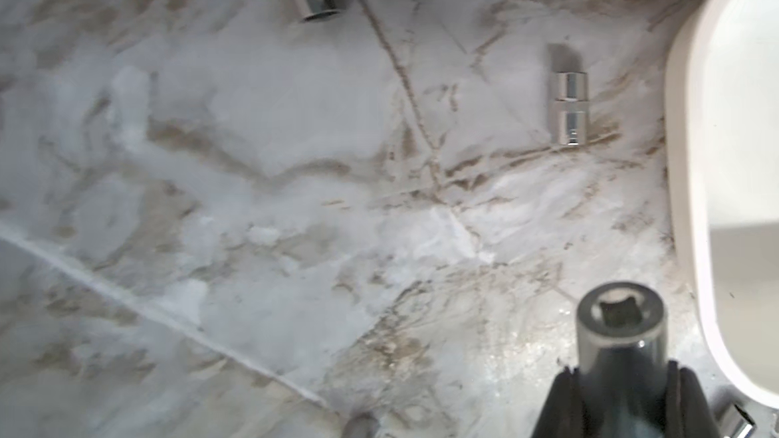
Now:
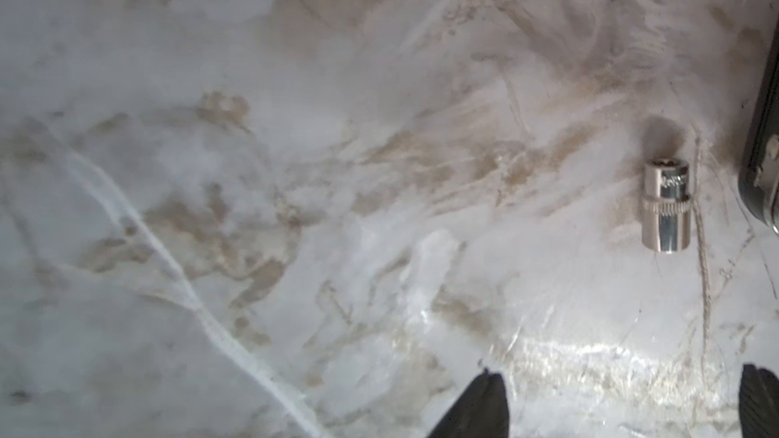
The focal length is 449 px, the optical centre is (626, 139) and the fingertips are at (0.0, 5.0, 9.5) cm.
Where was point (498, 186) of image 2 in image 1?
[163, 14]
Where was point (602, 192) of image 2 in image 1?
out of view
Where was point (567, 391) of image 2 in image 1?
[306, 184]
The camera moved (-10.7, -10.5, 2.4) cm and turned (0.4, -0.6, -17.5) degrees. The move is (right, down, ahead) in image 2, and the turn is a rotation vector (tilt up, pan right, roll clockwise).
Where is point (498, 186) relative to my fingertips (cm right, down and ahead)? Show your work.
Same point in image 1: (163, 14)
Lens distortion: small
Without the rotation = (163, 14) rotated by (-0.4, 0.6, 17.5) degrees = (231, -112)
Shift in y = -112 - 186 = -298 px
Pixels from centre = -112 - 139 = -251 px
Depth = (focal length × move down - pixels from centre × move ahead) / shift = (449 × (-10.5) - (-251) × 2.4) / (-298) = (-4714.5 - (-602.4)) / (-298) = -4112.1 / (-298) = 13.8 cm
Right of the camera = (x - centre x) × depth / focal length = (498 - 626) × 13.8 / 449 = -3.9 cm
Down from the camera = (y - centre y) × depth / focal length = (186 - 139) × 13.8 / 449 = 1.4 cm
Offset = (right, down, depth) - fingertips = (-3.9, 1.4, 13.8) - (0.0, 5.0, 9.5) = (-3.9, -3.6, 4.3) cm
Would the fingertips close on that exact spot? no
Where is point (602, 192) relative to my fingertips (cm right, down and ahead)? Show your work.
Same point in image 1: out of view, so can't triangulate
Estimated depth ≈ 14.8 cm
Right of the camera = (x - centre x) × depth / focal length = (602 - 626) × 14.8 / 449 = -0.8 cm
Down from the camera = (y - centre y) × depth / focal length = (192 - 139) × 14.8 / 449 = 1.7 cm
Offset = (right, down, depth) - fingertips = (-0.8, 1.7, 14.8) - (0.0, 5.0, 9.5) = (-0.8, -3.3, 5.3) cm
Would the fingertips close on that exact spot? no
